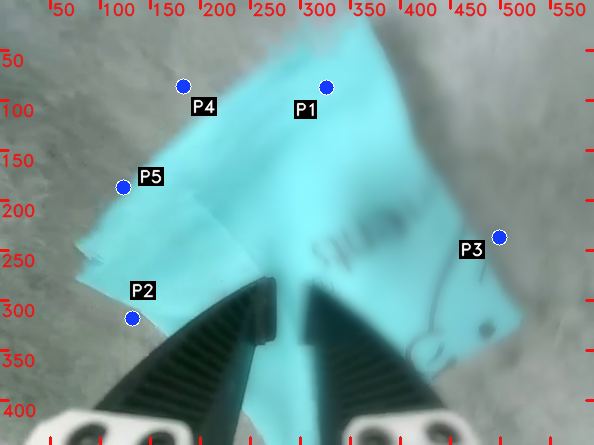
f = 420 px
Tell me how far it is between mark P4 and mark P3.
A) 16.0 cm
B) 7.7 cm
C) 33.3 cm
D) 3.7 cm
A
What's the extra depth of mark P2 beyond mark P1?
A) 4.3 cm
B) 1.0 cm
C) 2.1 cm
A
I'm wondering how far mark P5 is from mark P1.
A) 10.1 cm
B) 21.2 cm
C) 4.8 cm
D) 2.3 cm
A
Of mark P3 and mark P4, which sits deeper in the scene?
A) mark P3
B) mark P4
A
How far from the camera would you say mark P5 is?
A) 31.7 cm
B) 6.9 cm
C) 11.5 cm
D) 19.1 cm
D
